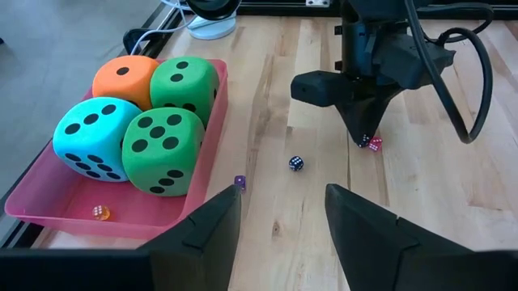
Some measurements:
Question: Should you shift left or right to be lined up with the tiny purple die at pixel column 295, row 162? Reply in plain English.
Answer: Relative to my fingers, the tiny purple die at pixel column 295, row 162 is on my right.

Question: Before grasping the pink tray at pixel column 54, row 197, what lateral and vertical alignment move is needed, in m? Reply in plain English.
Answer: Lining up the fingers on the pink tray means moving them 0.262 meters left and 0.109 meters down.

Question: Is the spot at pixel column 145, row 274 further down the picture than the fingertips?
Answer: Yes.

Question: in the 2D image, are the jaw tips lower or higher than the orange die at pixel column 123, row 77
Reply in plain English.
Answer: In the 2D image, the jaw tips appear lower than the orange die at pixel column 123, row 77.

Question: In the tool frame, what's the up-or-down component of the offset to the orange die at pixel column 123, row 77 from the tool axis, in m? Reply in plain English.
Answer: From the hand camera's perspective, the orange die at pixel column 123, row 77 is offset from the gripper centerline by 0.026 meters up.

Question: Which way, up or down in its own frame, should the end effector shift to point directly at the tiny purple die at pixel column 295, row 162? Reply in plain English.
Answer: In the gripper frame, the vertical direction toward the tiny purple die at pixel column 295, row 162 is down.

